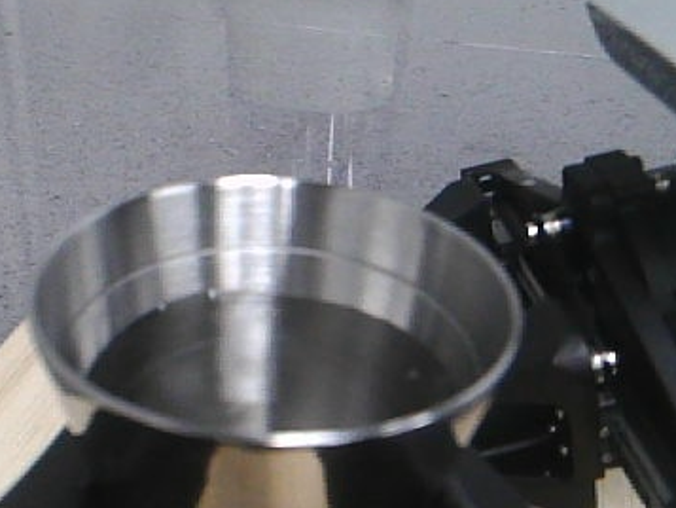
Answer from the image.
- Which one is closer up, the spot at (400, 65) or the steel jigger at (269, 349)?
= steel jigger at (269, 349)
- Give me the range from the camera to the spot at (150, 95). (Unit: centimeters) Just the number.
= 63.0
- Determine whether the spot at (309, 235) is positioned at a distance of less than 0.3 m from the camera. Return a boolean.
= True
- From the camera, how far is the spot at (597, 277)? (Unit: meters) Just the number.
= 0.249
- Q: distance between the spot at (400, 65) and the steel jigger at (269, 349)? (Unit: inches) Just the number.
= 24.6
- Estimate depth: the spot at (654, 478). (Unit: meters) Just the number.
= 0.219
